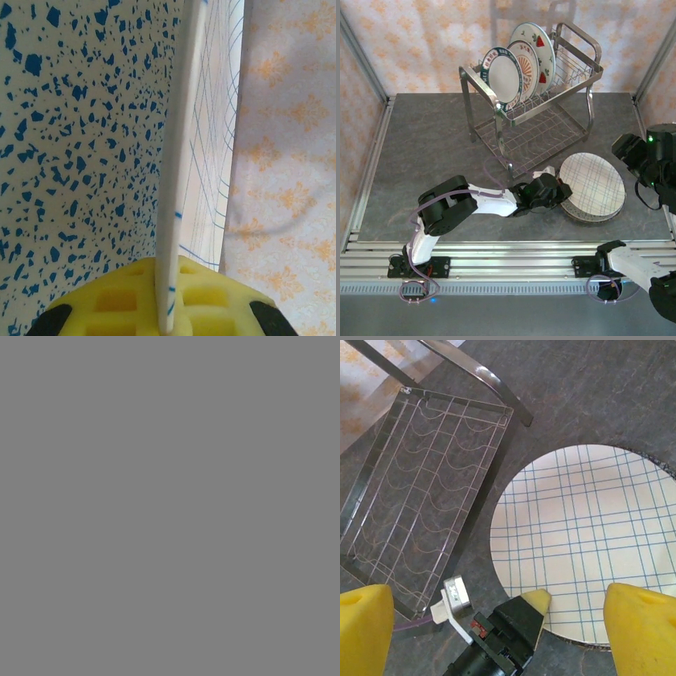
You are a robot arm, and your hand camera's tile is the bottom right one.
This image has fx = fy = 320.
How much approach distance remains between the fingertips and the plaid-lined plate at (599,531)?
291 millimetres

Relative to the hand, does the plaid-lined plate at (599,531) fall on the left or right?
Right

